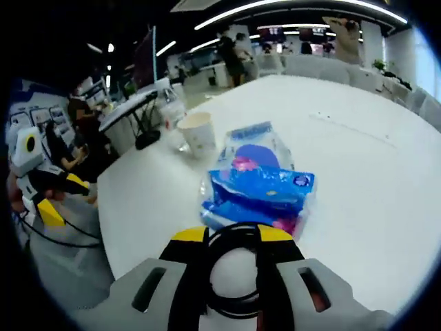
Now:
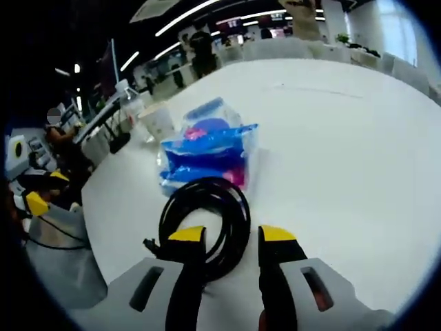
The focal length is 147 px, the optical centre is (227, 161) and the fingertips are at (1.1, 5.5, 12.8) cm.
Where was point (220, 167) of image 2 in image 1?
[272, 215]
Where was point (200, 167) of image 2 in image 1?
[249, 209]
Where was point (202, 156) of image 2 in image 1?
[257, 201]
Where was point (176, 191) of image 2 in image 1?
[222, 228]
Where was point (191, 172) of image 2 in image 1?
[240, 211]
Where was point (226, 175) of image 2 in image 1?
[276, 223]
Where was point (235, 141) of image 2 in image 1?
[297, 200]
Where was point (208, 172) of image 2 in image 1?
[258, 217]
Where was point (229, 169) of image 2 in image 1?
[281, 218]
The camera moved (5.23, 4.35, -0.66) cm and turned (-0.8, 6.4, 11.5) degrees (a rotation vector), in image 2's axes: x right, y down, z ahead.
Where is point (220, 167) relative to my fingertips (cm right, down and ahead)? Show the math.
Same point in image 1: (272, 215)
Lens distortion: too large to triangulate
Estimated depth ~ 16.8 cm
Right of the camera = (x - centre x) * depth / focal length = (220 - 227) * 16.8 / 147 = -0.8 cm
Down from the camera = (y - centre y) * depth / focal length = (167 - 161) * 16.8 / 147 = 0.7 cm
From the fingertips = (right, down, depth) - fingertips = (-0.8, 0.7, 16.8) - (1.1, 5.5, 12.8) = (-1.9, -4.8, 4.0) cm
Between the fingers? no
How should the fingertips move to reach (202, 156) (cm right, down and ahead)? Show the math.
Same point in image 1: (257, 201)
Lens distortion: small
With the camera's turn undone = (257, 201) rotated by (0.8, -6.4, -11.5) degrees = (247, 193)
Disparity in x = 247 - 202 = 45 px
Pixels from centre = 247 - 227 = 20 px
Depth = (focal length * move right - pixels from centre * move ahead) / disparity = (147 * 5.23 - 20 * (-0.66)) / 45 = (768.81 - (-13.2)) / 45 = 782.01 / 45 = 17.4 cm
Right of the camera = (x - centre x) * depth / focal length = (202 - 227) * 17.4 / 147 = -3.0 cm
Down from the camera = (y - centre y) * depth / focal length = (156 - 161) * 17.4 / 147 = -0.6 cm
From the fingertips = (right, down, depth) - fingertips = (-3.0, -0.6, 17.4) - (1.1, 5.5, 12.8) = (-4.1, -6.1, 4.6) cm
Between the fingers? no
